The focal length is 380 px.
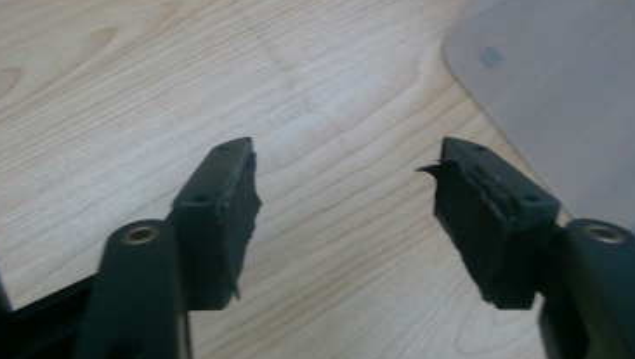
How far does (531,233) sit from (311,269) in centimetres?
10.8

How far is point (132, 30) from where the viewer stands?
0.199 meters

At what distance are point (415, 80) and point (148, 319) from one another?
0.600ft

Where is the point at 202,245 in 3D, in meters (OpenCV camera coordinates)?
(-0.024, 0.013, 0.078)

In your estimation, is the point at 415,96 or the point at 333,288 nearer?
the point at 333,288

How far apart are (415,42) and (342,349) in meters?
0.164

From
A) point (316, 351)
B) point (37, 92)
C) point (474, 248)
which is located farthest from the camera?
point (37, 92)

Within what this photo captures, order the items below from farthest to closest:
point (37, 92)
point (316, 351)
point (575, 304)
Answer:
point (37, 92)
point (316, 351)
point (575, 304)

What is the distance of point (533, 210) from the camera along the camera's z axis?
0.073 m

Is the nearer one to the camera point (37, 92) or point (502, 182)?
point (502, 182)

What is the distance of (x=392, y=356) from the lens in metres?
0.160

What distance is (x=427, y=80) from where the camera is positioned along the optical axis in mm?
204

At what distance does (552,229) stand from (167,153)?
0.524 feet

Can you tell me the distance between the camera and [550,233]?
2.95 inches

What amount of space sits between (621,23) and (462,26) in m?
0.104

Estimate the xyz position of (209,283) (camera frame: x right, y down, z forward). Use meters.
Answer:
(-0.023, 0.022, 0.080)

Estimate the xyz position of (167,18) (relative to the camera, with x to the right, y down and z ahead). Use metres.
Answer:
(-0.082, -0.088, 0.203)

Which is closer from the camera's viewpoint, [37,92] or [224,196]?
[224,196]

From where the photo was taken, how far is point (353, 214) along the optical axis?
178 millimetres

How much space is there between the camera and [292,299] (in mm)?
164

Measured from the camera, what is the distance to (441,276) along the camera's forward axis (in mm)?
171

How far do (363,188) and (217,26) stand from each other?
0.388 feet

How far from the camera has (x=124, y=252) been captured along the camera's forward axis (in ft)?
0.222
